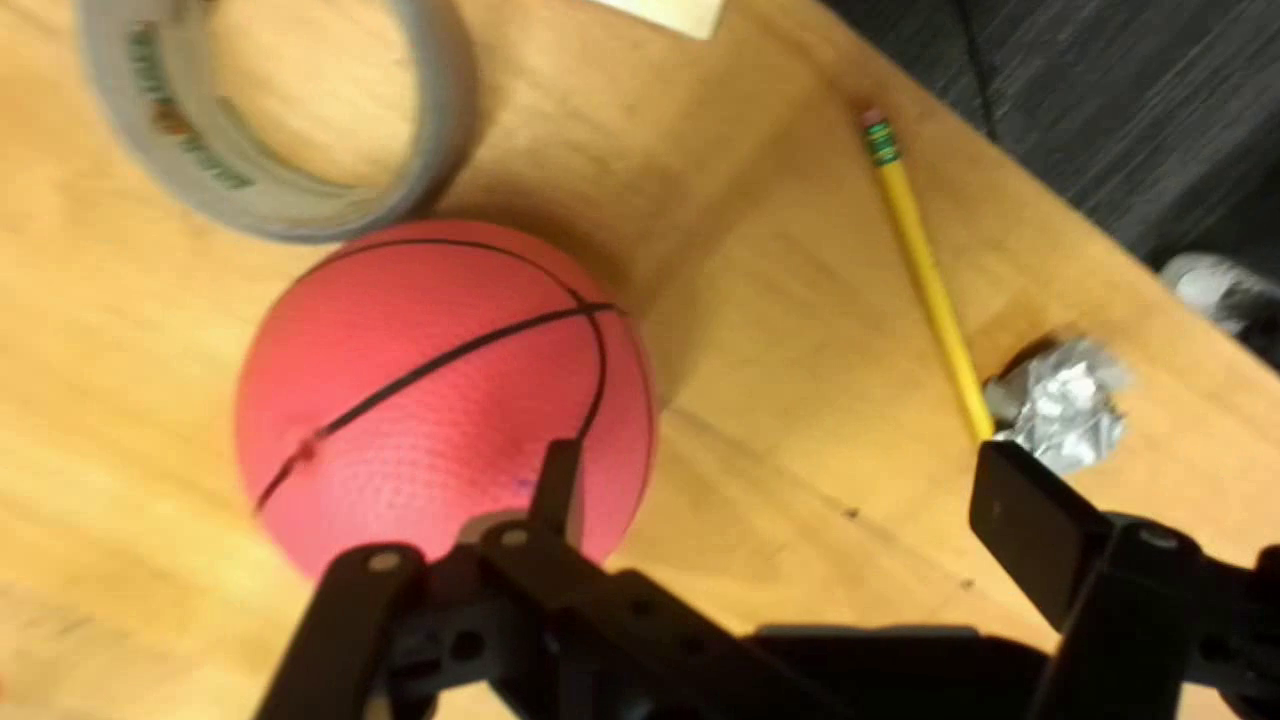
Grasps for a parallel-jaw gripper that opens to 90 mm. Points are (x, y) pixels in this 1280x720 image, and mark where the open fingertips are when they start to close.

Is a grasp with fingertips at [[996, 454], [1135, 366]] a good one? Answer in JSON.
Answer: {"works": true}

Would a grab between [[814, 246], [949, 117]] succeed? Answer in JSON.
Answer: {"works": false, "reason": "slips"}

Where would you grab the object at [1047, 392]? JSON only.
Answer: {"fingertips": [[979, 446], [1118, 329]]}

